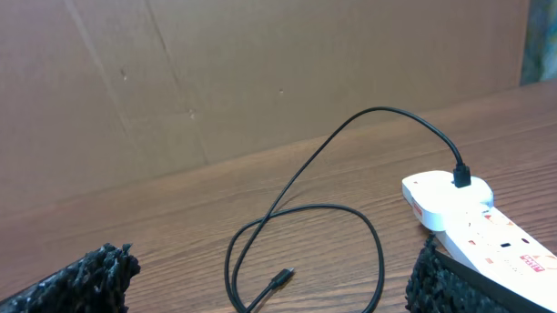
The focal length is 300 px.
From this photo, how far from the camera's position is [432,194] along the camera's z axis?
304 millimetres

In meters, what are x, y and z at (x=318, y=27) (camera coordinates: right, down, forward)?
(0.073, -0.239, 0.546)

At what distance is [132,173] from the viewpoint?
662 millimetres

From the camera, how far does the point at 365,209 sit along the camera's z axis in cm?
39.0

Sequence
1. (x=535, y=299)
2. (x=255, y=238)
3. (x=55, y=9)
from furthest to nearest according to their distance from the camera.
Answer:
(x=55, y=9)
(x=255, y=238)
(x=535, y=299)

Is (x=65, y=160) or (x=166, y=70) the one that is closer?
(x=166, y=70)

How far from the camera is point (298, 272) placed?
0.326 metres

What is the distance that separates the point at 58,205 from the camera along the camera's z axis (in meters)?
0.667

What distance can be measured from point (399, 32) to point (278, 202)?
1.290ft

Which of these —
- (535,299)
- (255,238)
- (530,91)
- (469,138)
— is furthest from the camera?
(530,91)

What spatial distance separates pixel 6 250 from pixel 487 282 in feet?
2.427

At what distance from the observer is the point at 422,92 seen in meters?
0.605

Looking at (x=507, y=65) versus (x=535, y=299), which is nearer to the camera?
(x=535, y=299)

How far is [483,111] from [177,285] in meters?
0.584

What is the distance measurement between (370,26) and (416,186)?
340mm

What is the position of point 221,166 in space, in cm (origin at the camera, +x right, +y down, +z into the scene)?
(-12.0, 2.2, 62.0)

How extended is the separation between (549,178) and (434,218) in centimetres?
18.5

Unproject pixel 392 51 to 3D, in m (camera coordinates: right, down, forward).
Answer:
(0.220, -0.203, 0.568)

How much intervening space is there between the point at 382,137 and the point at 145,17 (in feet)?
1.613

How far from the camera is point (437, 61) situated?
57.9cm

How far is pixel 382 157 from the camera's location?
0.492 metres

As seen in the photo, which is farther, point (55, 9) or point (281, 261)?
point (55, 9)

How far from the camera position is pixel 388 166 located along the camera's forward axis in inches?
18.23
